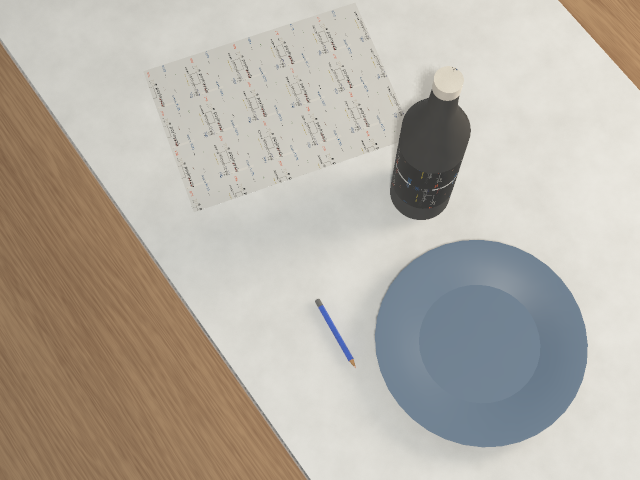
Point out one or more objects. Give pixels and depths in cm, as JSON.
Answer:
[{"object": "bottle", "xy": [431, 149], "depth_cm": 116.4}]

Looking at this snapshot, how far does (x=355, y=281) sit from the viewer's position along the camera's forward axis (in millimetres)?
1324

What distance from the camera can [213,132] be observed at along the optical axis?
4.553 ft

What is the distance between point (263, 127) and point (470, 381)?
1.360 ft

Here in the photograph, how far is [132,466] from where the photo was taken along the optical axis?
1952 millimetres

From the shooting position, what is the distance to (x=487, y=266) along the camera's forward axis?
1.320 metres

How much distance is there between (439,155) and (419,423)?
31.3 cm

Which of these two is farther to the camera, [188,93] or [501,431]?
[188,93]

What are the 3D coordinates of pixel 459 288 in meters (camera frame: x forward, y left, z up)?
(1.318, -0.170, -0.059)

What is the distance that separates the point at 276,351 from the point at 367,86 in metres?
0.371

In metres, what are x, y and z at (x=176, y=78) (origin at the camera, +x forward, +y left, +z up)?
(1.413, 0.187, 0.210)

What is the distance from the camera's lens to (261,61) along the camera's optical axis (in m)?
1.422

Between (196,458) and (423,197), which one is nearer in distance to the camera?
(423,197)

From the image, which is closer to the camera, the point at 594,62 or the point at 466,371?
the point at 466,371

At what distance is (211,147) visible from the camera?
1381 mm

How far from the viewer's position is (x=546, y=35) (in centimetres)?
143.8

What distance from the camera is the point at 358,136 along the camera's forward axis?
54.62 inches

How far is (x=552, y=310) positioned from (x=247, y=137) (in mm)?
438
